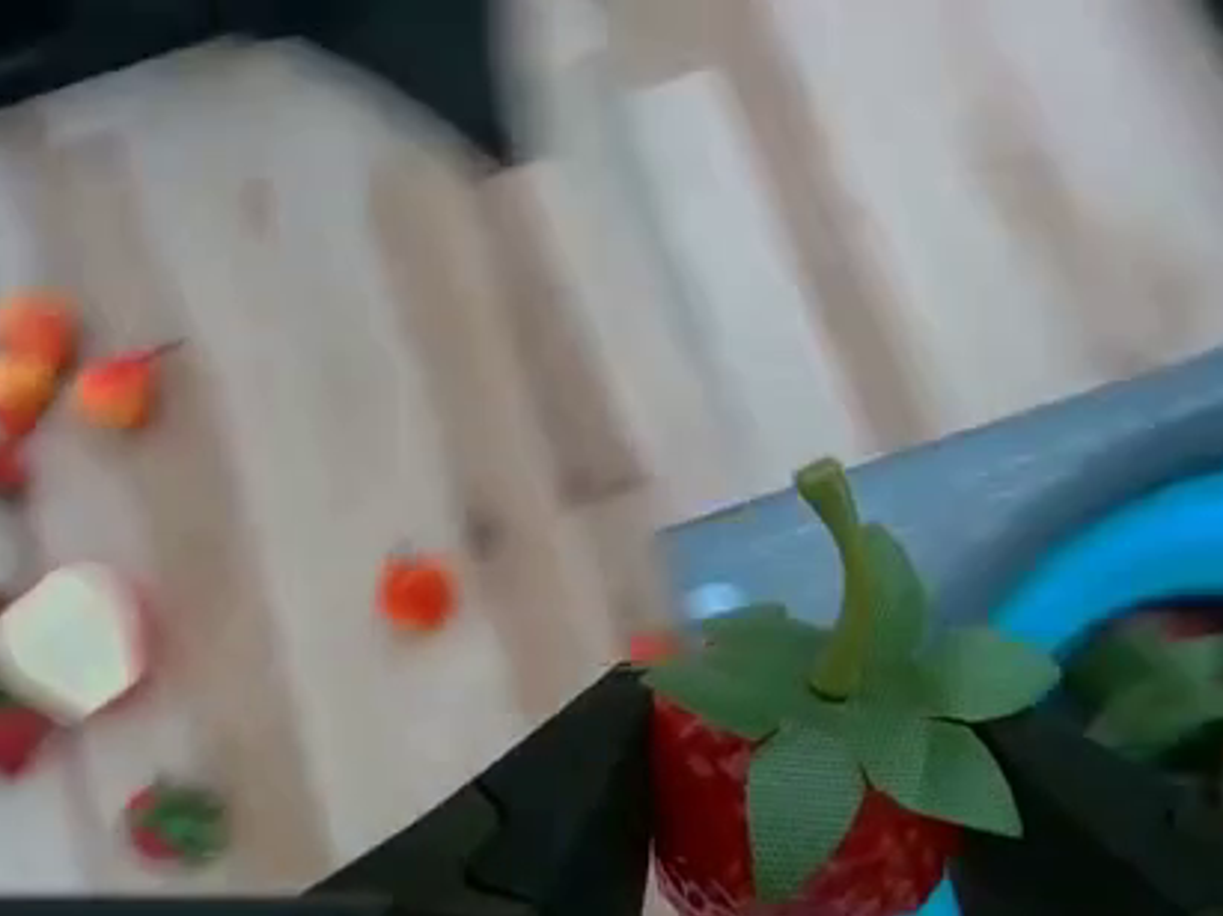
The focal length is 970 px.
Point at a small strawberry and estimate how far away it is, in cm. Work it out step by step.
Pixel: (177, 813)
Opposite edges: (175, 783), (175, 860)
Size in the image = 860 − 783 = 77 px
Physical size ≈ 2.9 cm
Distance from the camera = focal length × physical size ÷ size in the image = 970 × 2.9 ÷ 77 = 36.5 cm
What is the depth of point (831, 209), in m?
0.441
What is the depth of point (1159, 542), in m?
0.215
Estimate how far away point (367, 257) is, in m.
0.444
